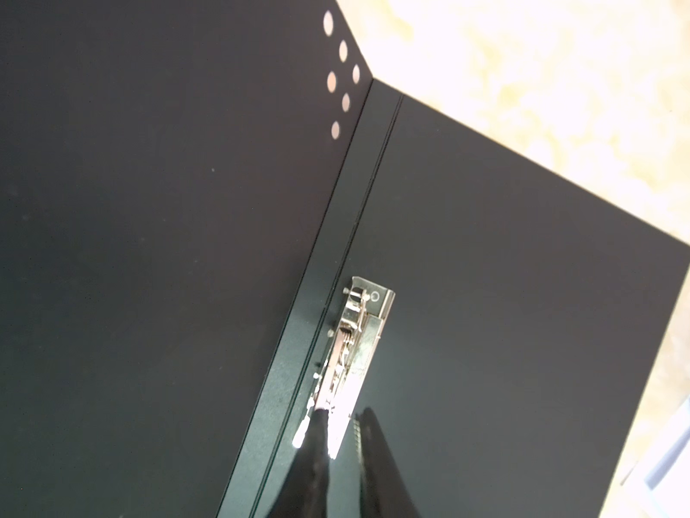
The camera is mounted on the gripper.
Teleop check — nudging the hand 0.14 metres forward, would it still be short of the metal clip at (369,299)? No.
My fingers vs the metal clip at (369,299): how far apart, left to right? About 0.7 inches right.
